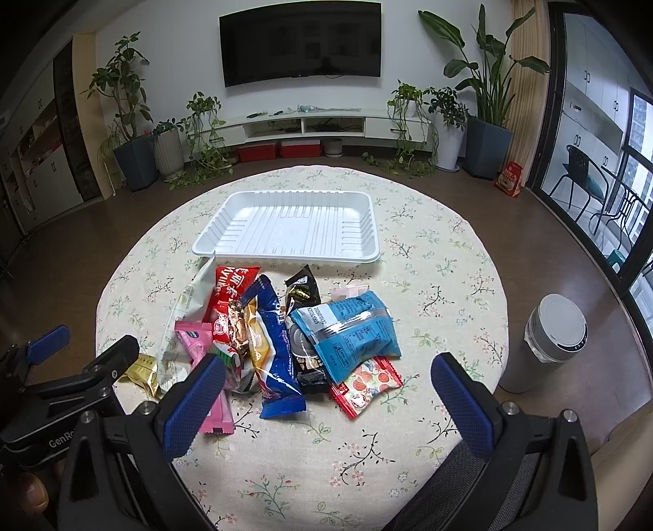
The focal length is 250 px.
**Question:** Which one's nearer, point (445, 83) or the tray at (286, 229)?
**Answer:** The tray at (286, 229)

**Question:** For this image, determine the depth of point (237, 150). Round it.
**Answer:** 189 cm

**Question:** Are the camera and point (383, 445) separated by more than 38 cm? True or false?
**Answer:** False

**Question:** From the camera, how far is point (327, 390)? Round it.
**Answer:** 21 cm

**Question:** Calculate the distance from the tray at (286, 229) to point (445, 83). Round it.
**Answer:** 228 cm

